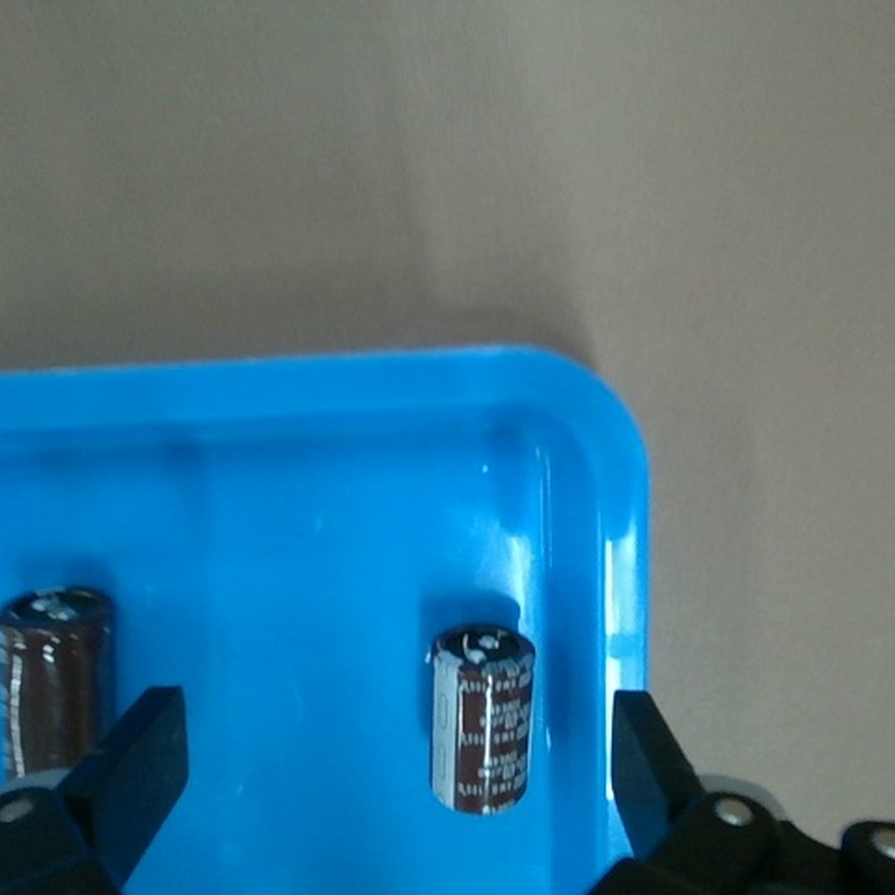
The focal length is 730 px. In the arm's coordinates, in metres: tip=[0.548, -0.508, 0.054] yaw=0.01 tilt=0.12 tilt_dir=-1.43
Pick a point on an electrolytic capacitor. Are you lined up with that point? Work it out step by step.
Electrolytic capacitor: pixel (483, 718)
Where the gripper would land: (407, 619)
Error right in the image ≈ 0.021 m
Error up in the image ≈ -0.015 m
Image right, in the arm's axes = (cos(yaw), sin(yaw)) = (cos(0.01), sin(0.01)) = (1.000, 0.010)
Image up, in the arm's axes = (-sin(yaw), cos(yaw)) = (-0.010, 1.000)
Move = error right × image right + error up × image up = 0.021 × (1.000, 0.010) + (-0.015) × (-0.010, 1.000) = (0.021, -0.015) m
New position = tip + move = (0.548, -0.508) + (0.021, -0.015) = (0.569, -0.523) m
Length of the move = √(0.021² + (-0.015)²) = 0.026 m
Lined up (within 0.02 m)? 0.026 ≥ 0.02, so no
